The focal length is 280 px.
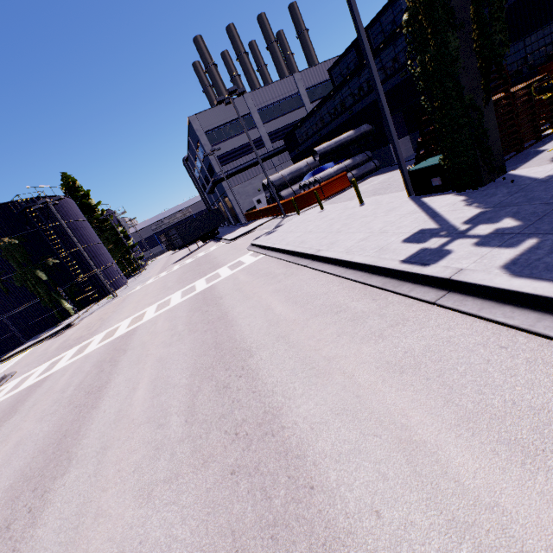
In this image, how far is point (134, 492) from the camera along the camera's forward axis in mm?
3707

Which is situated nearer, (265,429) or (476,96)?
(265,429)

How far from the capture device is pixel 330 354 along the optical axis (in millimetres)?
4477

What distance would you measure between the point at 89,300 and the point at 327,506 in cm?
3446

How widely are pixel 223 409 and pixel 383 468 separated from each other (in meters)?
2.64

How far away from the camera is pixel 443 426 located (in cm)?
270

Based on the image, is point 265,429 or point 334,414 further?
point 265,429

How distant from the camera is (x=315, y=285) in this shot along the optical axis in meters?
7.36

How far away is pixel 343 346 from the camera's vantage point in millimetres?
4527

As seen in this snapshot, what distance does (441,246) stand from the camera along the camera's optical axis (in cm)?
554

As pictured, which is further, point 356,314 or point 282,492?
point 356,314

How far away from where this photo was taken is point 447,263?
487cm

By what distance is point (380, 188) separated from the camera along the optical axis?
50.4 ft

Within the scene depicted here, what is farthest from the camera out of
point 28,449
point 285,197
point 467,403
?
point 285,197

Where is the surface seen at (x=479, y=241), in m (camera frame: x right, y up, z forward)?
(3.71, 0.64, 5.04)

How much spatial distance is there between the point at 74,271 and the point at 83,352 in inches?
849

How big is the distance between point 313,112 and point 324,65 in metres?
18.3

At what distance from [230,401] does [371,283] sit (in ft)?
11.9

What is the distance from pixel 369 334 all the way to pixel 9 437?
9692 mm

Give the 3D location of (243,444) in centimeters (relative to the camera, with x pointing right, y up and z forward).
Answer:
(-44, -220, 362)

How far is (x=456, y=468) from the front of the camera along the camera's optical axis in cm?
235

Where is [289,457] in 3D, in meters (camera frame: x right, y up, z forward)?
(0.14, -2.06, 3.15)

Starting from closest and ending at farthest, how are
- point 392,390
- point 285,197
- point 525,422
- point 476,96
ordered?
point 525,422
point 392,390
point 476,96
point 285,197
